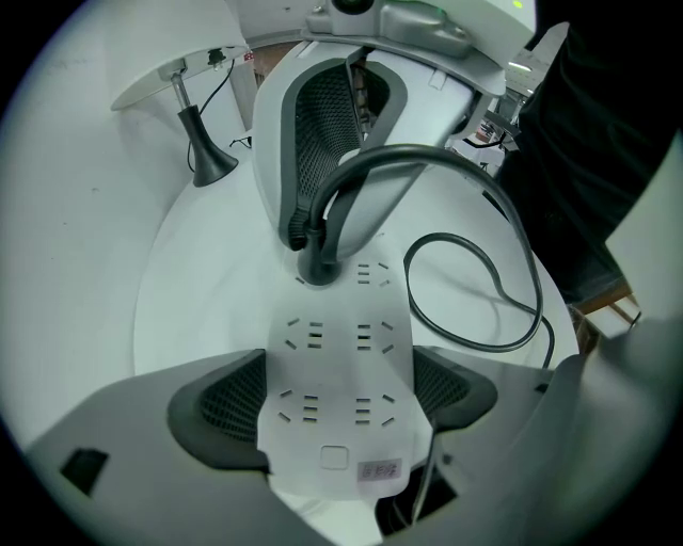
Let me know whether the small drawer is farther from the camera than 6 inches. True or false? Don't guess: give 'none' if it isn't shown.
none
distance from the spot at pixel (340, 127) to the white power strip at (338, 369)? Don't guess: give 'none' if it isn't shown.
About 6.7 inches
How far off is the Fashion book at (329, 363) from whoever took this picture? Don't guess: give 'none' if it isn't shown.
none
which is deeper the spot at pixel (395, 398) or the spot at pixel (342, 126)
The spot at pixel (342, 126)
